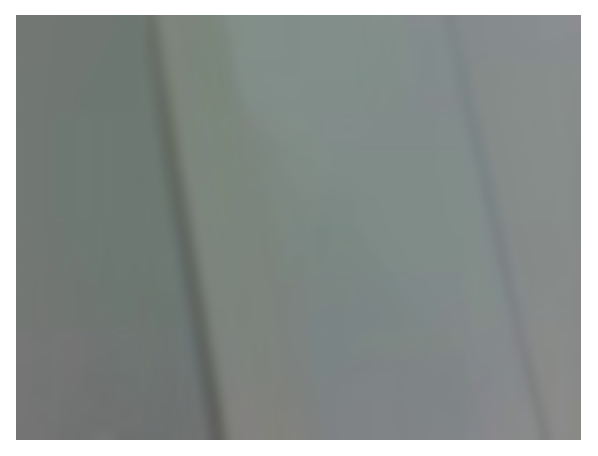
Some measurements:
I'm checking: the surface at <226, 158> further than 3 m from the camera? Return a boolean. false
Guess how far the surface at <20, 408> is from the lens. 1.275 m
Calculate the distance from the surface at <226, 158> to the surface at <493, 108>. 0.541 m
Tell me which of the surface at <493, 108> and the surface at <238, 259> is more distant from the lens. the surface at <238, 259>
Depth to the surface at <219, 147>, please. 1.155 m
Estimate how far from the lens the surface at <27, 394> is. 1.280 m
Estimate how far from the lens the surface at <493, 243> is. 0.652 m
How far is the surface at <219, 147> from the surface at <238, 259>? 0.129 m
